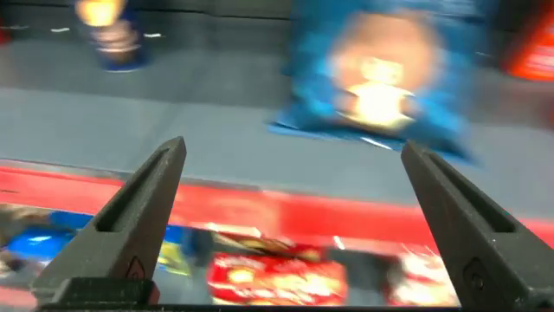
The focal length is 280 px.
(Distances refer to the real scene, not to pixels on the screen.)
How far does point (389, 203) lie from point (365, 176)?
3.3cm

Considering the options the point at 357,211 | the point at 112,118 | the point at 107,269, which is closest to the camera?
the point at 107,269

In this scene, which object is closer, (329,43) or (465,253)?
(465,253)

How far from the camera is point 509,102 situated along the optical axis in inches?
14.28

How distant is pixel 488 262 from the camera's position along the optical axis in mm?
73

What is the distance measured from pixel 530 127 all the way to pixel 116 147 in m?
0.460

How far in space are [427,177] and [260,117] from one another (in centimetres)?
25.0

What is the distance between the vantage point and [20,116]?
0.346 metres

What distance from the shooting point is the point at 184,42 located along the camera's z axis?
47.5cm

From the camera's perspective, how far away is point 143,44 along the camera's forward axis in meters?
0.422

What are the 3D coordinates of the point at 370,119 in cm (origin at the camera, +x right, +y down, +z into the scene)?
(9.2, -3.6, 28.3)

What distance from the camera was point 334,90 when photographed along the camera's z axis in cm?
27.8

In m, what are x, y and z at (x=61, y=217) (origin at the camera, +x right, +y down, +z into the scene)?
(-0.413, 0.119, 0.537)

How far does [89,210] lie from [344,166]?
261 mm

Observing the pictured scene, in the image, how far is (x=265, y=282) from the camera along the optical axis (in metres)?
0.486

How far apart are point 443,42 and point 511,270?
0.260m

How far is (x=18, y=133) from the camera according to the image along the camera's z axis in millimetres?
321

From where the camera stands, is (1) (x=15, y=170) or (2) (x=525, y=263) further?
(1) (x=15, y=170)

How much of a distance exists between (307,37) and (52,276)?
281 mm

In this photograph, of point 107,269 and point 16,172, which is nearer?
point 107,269

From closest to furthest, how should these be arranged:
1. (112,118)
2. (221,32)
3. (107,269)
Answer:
(107,269) < (112,118) < (221,32)

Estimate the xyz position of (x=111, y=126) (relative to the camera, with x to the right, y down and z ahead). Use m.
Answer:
(-0.191, -0.033, 0.324)

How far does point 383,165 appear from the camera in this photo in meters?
0.278
